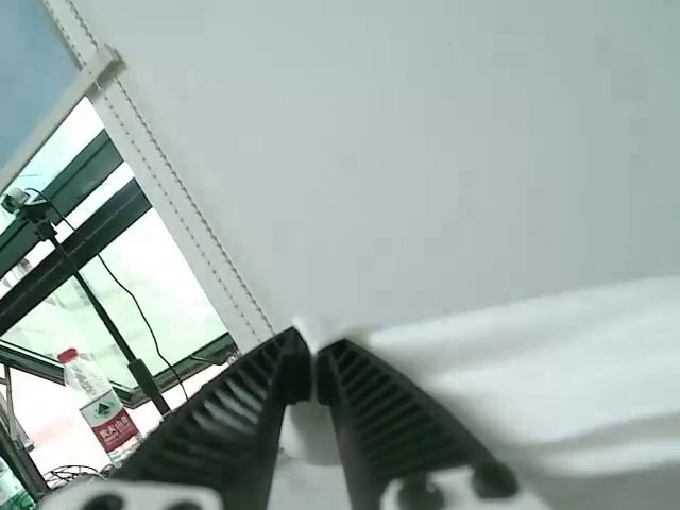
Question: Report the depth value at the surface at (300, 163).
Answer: Depth: 48.4 centimeters.

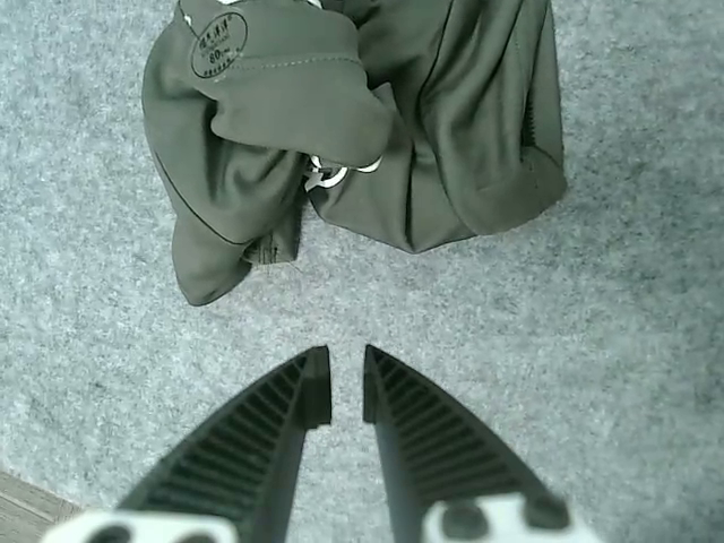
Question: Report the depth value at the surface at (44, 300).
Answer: Depth: 24.2 centimeters.

